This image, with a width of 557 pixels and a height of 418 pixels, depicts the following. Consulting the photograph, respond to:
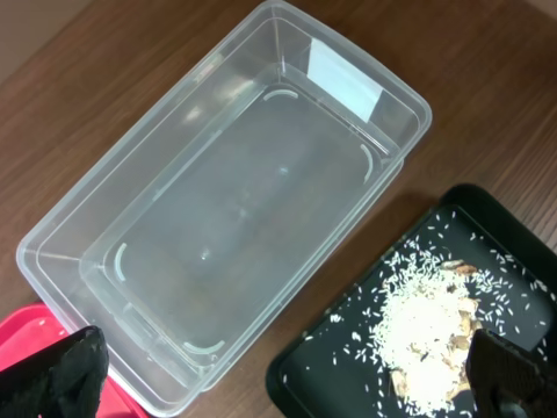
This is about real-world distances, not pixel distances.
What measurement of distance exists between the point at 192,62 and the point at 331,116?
0.181 meters

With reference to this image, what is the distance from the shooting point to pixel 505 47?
421 millimetres

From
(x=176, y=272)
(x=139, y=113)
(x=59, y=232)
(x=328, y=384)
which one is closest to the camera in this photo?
(x=59, y=232)

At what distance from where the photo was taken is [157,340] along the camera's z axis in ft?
1.209

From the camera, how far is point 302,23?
0.339 m

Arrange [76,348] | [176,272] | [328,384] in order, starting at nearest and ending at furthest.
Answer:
[76,348]
[328,384]
[176,272]

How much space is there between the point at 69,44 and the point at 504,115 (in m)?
0.519

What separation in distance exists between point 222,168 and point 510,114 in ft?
1.043

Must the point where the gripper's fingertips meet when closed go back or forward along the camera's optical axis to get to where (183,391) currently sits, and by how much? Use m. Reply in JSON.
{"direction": "forward", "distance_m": 0.195}

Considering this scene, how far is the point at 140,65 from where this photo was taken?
0.453 meters

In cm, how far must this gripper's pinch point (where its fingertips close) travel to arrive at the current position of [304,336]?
28.0

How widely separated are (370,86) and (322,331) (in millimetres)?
232

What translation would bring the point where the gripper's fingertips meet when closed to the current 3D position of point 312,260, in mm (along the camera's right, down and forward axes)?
(24, 4, 190)

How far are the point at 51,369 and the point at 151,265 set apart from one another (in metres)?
0.329

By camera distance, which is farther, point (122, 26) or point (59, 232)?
point (122, 26)

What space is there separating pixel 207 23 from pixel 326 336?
38.6 cm

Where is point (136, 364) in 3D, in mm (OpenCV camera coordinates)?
(-128, 140, 342)

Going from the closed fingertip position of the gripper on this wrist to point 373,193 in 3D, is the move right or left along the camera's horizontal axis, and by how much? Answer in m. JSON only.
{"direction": "right", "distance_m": 0.073}

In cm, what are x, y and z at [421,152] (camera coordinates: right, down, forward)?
(15.3, -6.0, 39.8)

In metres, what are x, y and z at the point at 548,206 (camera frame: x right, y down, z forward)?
(0.274, -0.003, 0.374)

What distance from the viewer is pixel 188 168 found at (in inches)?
16.20

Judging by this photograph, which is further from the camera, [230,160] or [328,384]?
[230,160]

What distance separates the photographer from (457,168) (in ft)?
1.282

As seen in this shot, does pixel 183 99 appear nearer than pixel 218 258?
Yes

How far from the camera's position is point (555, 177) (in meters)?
0.380

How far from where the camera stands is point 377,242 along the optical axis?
0.380m

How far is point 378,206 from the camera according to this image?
38.9 cm
